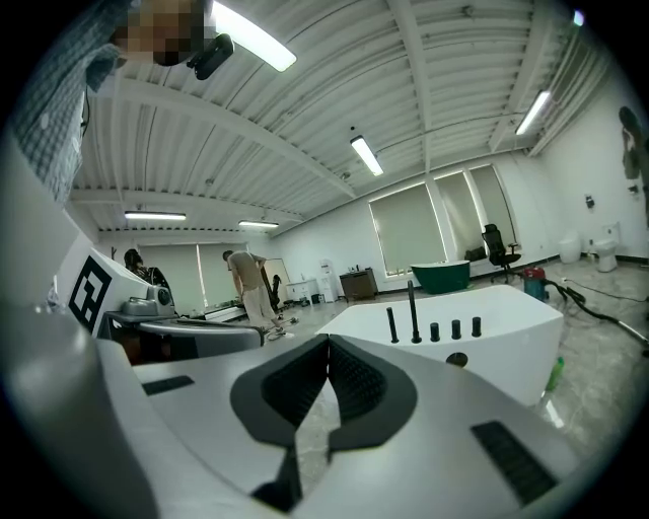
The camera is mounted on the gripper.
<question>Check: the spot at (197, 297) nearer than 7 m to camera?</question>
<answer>Yes</answer>
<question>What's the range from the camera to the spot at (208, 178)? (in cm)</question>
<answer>200.6</answer>
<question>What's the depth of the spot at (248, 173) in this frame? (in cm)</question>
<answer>229.4</answer>
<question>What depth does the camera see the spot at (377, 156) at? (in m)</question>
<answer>2.605</answer>
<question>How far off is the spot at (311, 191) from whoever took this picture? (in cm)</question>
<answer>351.4</answer>
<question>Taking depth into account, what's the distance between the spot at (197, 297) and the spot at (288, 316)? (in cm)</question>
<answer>284.5</answer>
